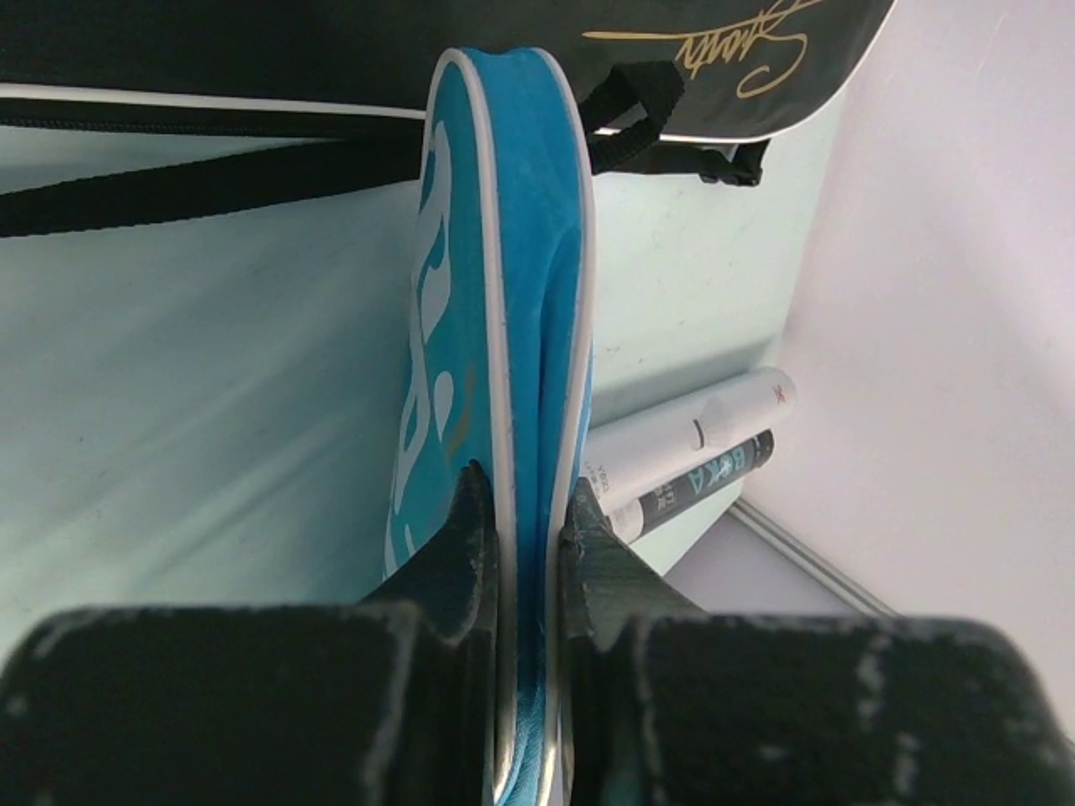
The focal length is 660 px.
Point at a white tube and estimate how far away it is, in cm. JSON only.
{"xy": [640, 452], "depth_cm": 51.2}
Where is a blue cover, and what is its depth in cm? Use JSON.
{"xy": [501, 303], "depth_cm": 11.8}
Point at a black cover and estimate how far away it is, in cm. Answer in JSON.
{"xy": [763, 62], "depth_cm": 37.0}
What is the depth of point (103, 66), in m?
0.17
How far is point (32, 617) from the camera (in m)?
0.27
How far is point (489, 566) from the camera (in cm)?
9.2
